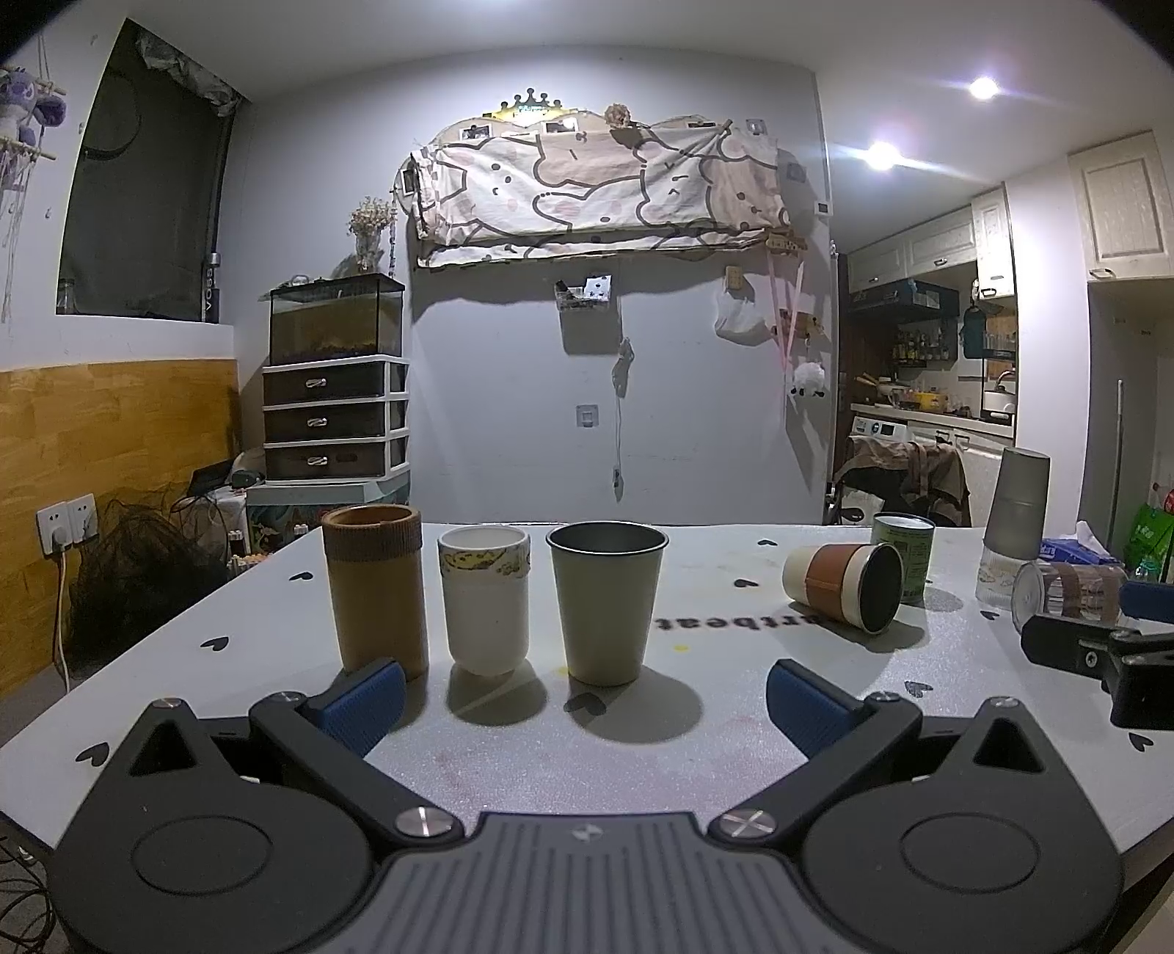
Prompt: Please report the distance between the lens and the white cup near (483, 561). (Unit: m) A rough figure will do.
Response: Approx. 0.35 metres.

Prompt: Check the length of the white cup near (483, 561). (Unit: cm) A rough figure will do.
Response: Approx. 11 centimetres.

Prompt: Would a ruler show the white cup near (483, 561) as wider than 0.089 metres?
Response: No.

